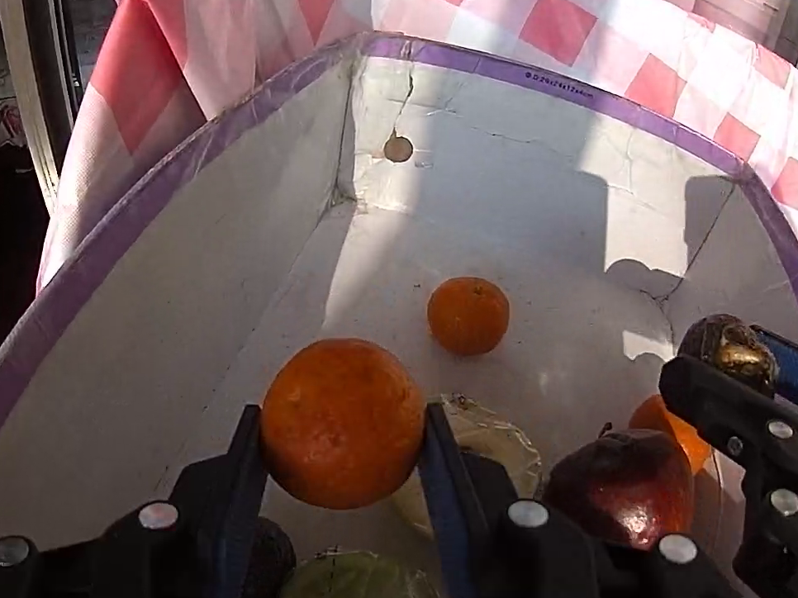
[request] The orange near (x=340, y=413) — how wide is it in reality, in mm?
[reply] The orange near (x=340, y=413): about 35 millimeters.
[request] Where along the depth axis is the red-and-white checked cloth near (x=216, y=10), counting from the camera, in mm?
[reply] About 168 millimeters from the camera.
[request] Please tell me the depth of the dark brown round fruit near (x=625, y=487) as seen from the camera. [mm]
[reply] Around 152 millimeters.
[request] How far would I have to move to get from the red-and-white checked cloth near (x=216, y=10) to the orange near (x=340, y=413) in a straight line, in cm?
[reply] Roughly 15.6 centimeters.
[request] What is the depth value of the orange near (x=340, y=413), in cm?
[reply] The camera is 10.2 centimeters from the orange near (x=340, y=413).
